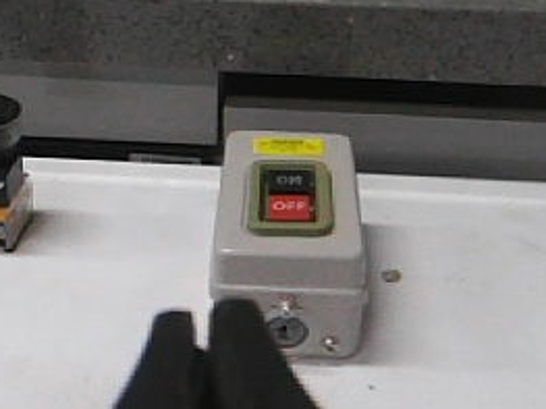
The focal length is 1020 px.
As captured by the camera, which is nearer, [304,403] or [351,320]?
[304,403]

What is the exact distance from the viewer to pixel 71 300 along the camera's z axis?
17.10 inches

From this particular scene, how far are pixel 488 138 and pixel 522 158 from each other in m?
0.021

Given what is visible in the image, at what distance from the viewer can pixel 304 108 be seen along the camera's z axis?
52.4 cm

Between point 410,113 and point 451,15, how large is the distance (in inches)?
2.40

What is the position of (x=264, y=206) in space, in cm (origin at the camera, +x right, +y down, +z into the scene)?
(-0.3, 0.1, 40.4)

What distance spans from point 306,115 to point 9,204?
161 millimetres

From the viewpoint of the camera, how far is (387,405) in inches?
15.30

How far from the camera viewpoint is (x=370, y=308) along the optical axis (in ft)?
1.441

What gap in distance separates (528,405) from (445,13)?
0.185 metres

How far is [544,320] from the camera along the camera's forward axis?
1.435 ft

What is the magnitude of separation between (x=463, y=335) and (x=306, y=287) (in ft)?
0.259

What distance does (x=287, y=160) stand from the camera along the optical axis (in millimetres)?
437

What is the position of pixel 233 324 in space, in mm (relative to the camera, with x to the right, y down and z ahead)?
(-4, 12, 108)

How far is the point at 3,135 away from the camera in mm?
435

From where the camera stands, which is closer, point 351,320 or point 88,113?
point 351,320

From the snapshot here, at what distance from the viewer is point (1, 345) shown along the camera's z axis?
1.335 ft

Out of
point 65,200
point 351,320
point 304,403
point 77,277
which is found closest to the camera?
point 304,403

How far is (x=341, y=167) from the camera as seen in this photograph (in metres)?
0.435

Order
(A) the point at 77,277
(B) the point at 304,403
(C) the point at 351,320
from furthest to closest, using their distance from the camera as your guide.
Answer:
(A) the point at 77,277 > (C) the point at 351,320 > (B) the point at 304,403

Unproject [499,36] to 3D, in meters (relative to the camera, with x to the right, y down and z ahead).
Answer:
(0.106, -0.079, 0.485)

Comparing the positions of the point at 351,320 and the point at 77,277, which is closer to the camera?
the point at 351,320

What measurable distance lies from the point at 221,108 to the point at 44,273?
13.5cm
